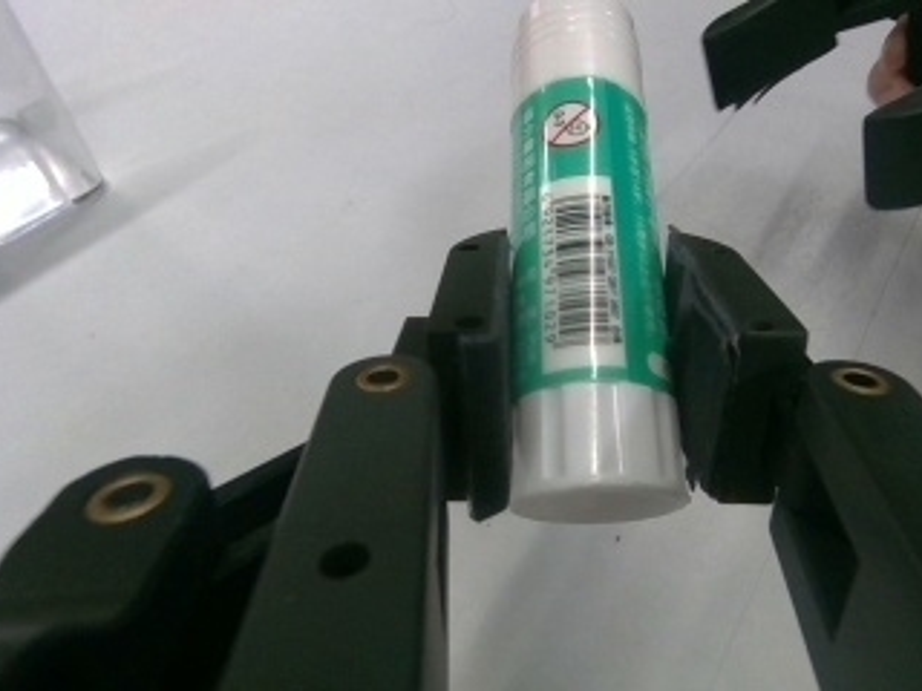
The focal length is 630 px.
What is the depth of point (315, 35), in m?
0.287
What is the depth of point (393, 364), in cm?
7.5
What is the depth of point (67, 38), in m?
0.261
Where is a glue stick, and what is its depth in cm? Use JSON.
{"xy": [597, 473], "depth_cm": 7.9}
